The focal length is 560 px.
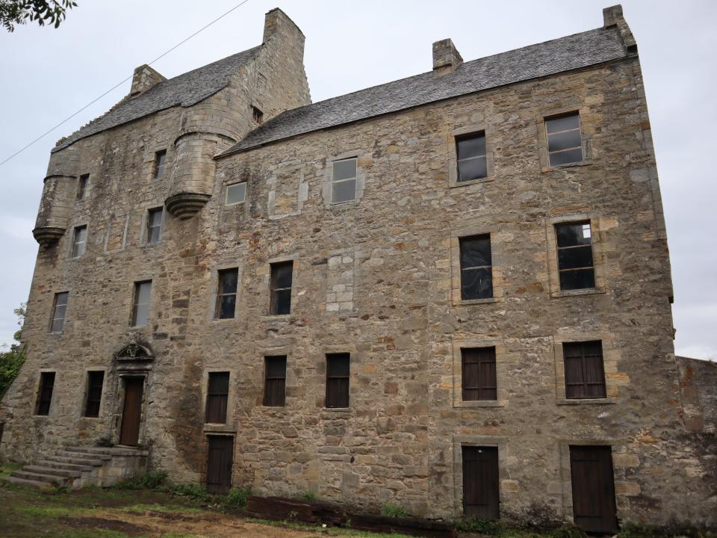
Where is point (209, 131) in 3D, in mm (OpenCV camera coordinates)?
(-4950, -4578, 18656)

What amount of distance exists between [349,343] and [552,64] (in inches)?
347

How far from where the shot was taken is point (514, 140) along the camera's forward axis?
13656mm

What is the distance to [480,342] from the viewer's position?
496 inches

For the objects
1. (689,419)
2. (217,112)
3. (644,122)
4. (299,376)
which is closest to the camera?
(689,419)

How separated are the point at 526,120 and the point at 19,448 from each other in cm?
1959

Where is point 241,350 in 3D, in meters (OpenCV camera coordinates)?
(-3.29, 2.30, 15.80)

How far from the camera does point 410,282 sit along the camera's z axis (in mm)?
13844

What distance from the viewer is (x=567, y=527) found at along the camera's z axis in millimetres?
10688

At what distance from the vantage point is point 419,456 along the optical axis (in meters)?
12.6

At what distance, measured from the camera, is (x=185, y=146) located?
18.5 meters

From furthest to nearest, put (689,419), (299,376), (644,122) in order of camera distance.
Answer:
(299,376) → (644,122) → (689,419)

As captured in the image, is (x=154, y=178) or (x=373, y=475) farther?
(x=154, y=178)

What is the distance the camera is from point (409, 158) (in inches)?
585

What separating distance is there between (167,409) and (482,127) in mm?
11947

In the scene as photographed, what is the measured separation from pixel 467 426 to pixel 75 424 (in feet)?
43.6

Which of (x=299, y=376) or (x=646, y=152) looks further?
(x=299, y=376)

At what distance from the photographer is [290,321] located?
15.3 metres

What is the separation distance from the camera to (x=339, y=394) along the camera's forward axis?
46.5ft

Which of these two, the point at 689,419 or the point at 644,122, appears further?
the point at 644,122

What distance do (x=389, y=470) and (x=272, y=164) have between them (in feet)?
31.3

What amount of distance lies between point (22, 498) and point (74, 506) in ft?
5.07

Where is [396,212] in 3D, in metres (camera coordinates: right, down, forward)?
(0.98, -1.47, 14.59)
